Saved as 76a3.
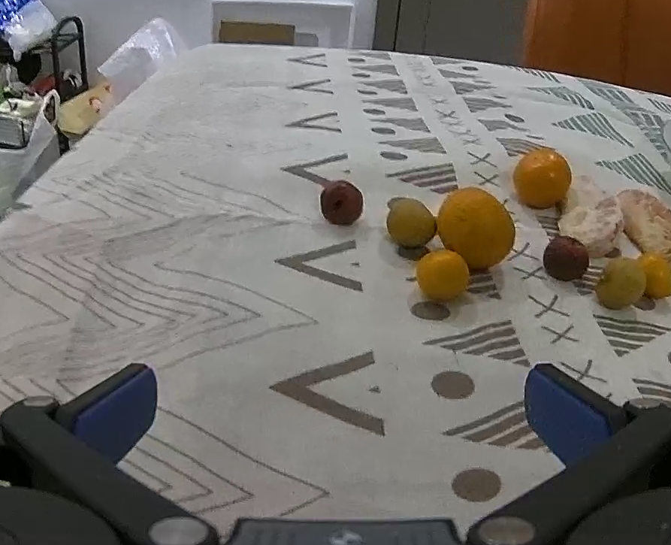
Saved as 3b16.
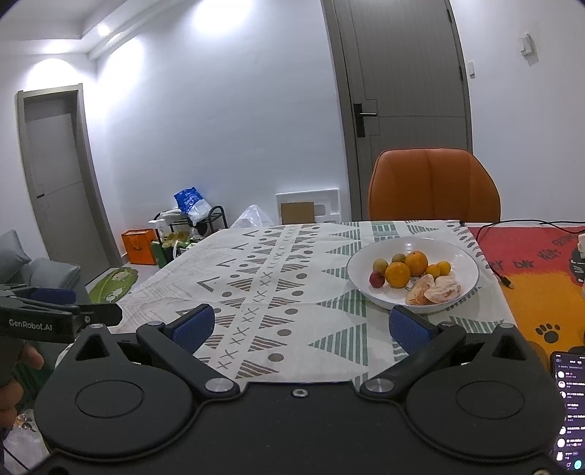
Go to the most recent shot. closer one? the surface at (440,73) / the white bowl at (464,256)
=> Of the surface at (440,73) and the white bowl at (464,256), the lower depth value goes to the white bowl at (464,256).
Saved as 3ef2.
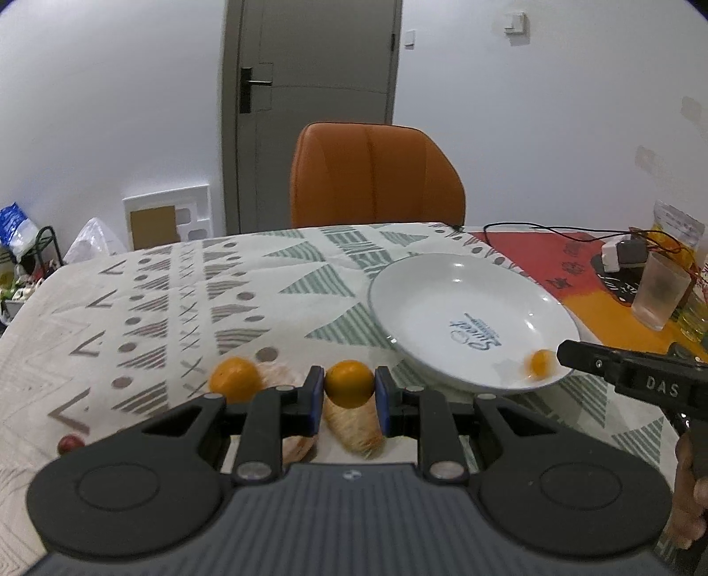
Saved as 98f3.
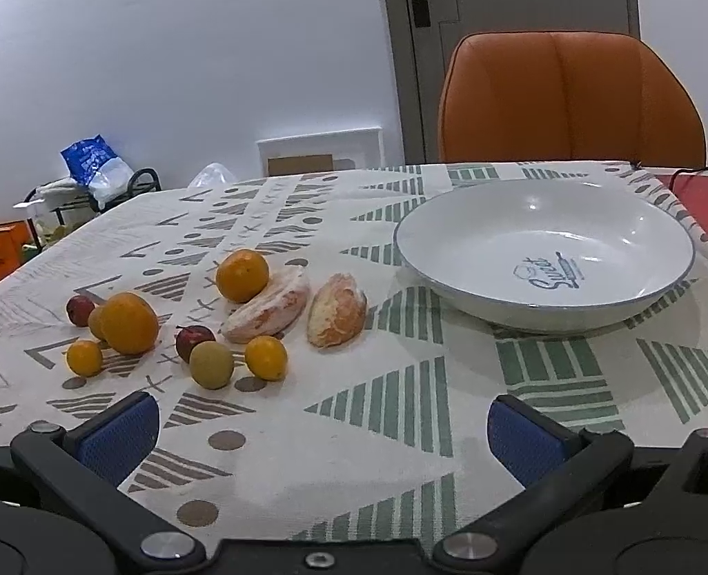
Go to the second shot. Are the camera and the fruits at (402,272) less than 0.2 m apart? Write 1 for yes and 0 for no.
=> 0
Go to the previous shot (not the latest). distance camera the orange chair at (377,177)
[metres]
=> By my estimate, the orange chair at (377,177) is 0.784 m from the camera.
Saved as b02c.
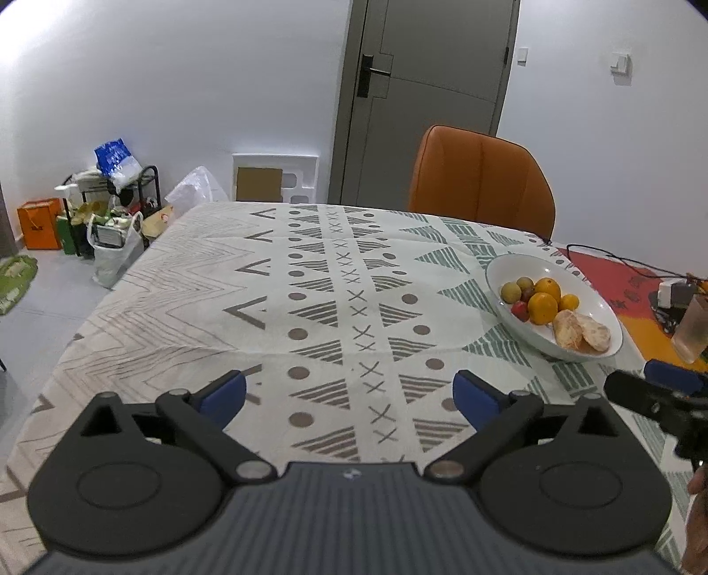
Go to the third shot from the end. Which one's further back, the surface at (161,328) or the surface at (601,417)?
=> Out of the surface at (161,328) and the surface at (601,417), the one further from the camera is the surface at (161,328).
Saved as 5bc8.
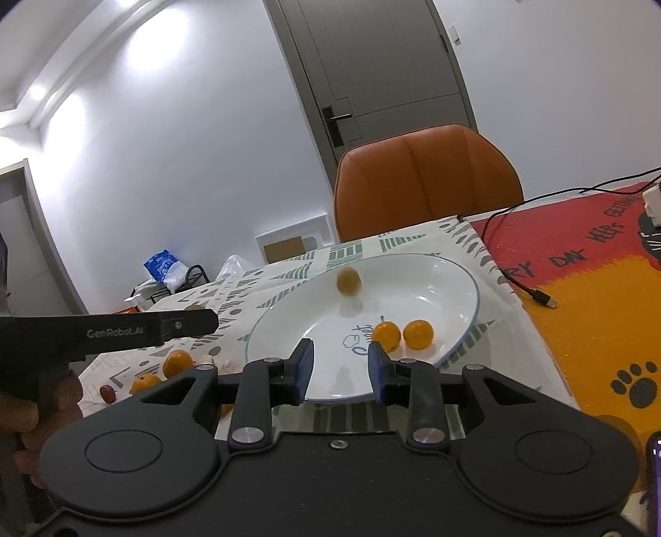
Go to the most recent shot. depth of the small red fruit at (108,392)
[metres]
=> The small red fruit at (108,392) lies at roughly 0.297 m from the camera.
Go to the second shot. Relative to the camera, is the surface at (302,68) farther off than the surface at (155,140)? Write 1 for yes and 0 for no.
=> 0
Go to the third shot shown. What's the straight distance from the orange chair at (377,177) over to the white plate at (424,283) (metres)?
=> A string stretched from the orange chair at (377,177) to the white plate at (424,283) would measure 0.524 m.
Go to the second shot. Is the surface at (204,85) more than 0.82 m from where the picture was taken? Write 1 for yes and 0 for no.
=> 1
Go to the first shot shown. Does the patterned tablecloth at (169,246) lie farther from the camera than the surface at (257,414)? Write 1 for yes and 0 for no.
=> 1
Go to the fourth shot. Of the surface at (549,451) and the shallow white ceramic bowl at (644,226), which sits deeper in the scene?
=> Between the surface at (549,451) and the shallow white ceramic bowl at (644,226), the more distant from the lens is the shallow white ceramic bowl at (644,226).
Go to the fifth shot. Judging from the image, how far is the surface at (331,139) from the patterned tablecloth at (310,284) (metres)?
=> The vector from the surface at (331,139) to the patterned tablecloth at (310,284) has a length of 1.445 m.
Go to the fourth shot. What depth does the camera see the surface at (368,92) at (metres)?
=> The estimated depth of the surface at (368,92) from the camera is 1.712 m.
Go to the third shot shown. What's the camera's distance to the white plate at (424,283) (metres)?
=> The distance from the camera to the white plate at (424,283) comes out to 0.344 m.
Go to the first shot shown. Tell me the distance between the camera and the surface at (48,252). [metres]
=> The scene depth at the surface at (48,252) is 0.270 m.
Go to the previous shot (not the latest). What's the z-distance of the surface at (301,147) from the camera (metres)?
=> The scene depth at the surface at (301,147) is 1.583 m.
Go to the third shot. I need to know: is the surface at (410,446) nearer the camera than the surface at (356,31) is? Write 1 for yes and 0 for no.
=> 1
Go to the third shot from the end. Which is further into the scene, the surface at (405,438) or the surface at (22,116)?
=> Seen from the camera, of the surface at (405,438) and the surface at (22,116) the further one is the surface at (22,116).
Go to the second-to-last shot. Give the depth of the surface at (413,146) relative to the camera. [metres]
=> Looking through the camera, the surface at (413,146) is about 1.619 m away.
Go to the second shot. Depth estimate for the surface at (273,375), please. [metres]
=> From where the picture was taken, the surface at (273,375) is about 0.281 m away.
